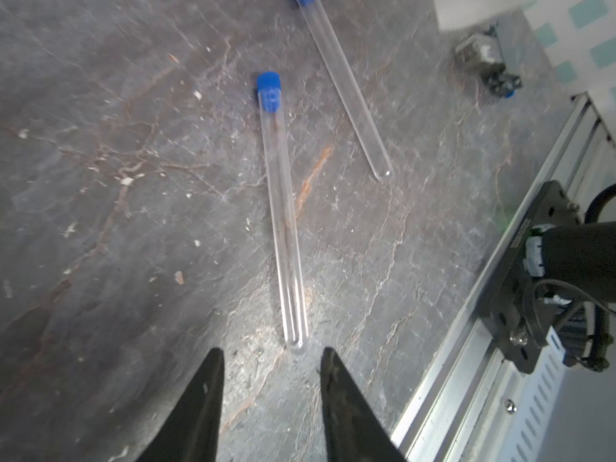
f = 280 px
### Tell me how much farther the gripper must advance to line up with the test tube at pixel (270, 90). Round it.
0.12 m.

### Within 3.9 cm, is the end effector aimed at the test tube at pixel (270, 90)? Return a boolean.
False

